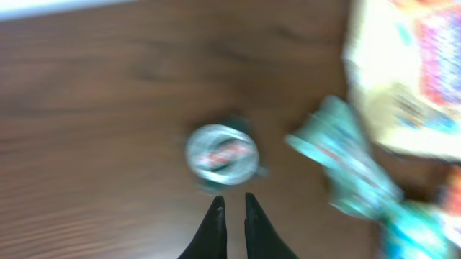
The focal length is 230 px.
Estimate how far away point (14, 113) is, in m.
0.258
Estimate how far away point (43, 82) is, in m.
0.263
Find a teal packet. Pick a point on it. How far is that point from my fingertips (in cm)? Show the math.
Where the fingertips would meet: pixel (227, 214), depth: about 9.5 cm
Teal packet: pixel (330, 140), depth: about 25.9 cm
Ahead = object depth - fingertip depth = 25.9 - 9.5 = 16.4 cm
Right of the fingertips: about 11.3 cm
Down from the fingertips: about -2.1 cm
Distance = sqrt(ahead^2 + right^2 + down^2) = sqrt(16.4^2 + 11.3^2 + (-2.1)^2) = 20.0 cm
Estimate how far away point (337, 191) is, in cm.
26.5
